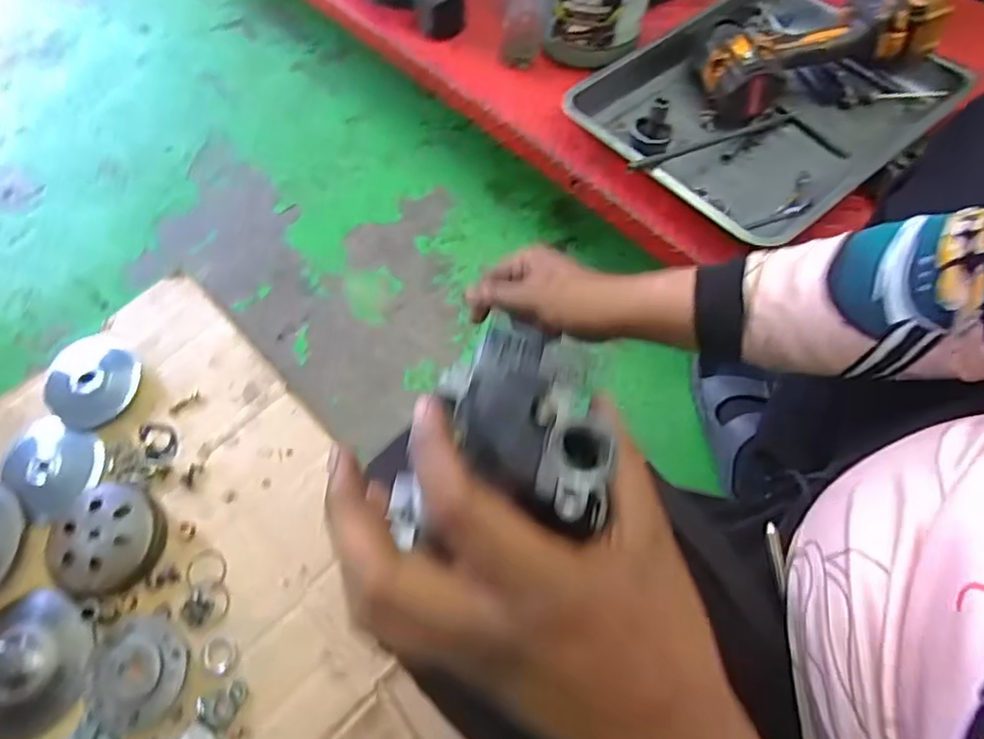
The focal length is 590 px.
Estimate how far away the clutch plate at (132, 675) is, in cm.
64.8
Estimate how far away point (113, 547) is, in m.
0.693
